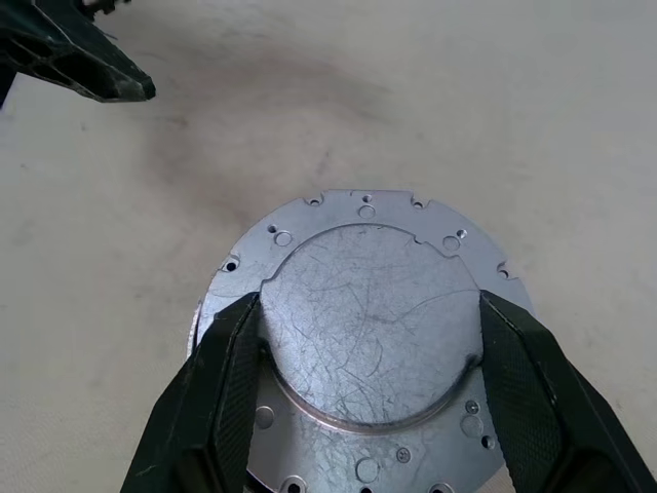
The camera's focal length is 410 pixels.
the silver lid at column 370, row 339 distance to camera ... 9.7cm
Euclidean distance the silver lid at column 370, row 339 to the spot at column 317, row 99 ... 14.8cm
greater camera distance (the spot at column 216, row 135, the spot at column 180, row 264) ... the spot at column 216, row 135
camera depth of the spot at column 404, row 232 ... 11.3cm
which nearer the spot at column 39, row 423 vs the spot at column 401, row 129 ... the spot at column 39, row 423
the spot at column 282, row 171 camera distance ... 18.1cm
